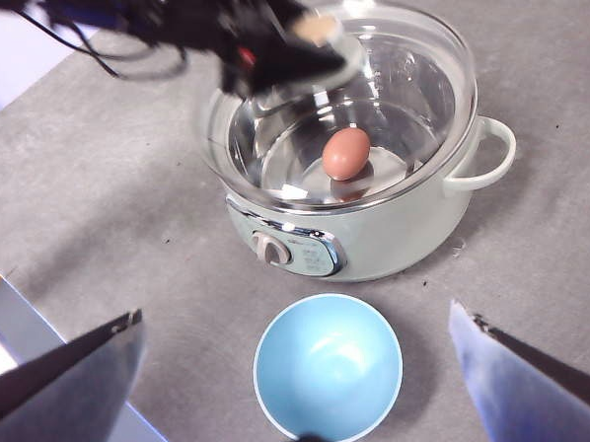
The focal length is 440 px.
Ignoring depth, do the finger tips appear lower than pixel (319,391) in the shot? No.
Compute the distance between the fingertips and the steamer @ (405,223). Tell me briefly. 0.24 m away.
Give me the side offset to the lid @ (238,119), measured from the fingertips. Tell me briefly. 0.06 m left, roughly.
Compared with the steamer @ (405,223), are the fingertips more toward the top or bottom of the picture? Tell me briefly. The fingertips are closer to the bottom edge than the steamer @ (405,223).
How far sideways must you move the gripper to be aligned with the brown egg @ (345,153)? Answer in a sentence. My estimate is 0.04 m right.
